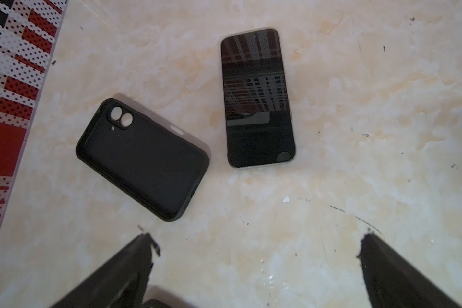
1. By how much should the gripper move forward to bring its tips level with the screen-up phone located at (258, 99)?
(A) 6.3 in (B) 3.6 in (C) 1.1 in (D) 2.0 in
(A)
